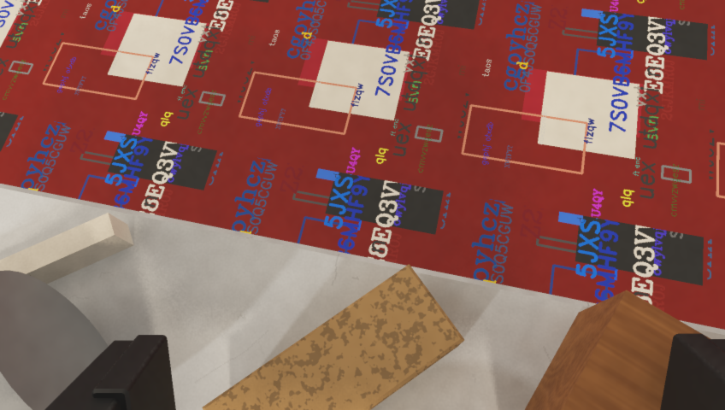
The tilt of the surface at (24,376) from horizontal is 90 deg.
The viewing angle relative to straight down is 20 deg.
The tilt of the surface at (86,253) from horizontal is 90 deg.
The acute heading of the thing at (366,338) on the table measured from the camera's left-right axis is 34 deg.
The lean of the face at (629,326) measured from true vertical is 90 deg.
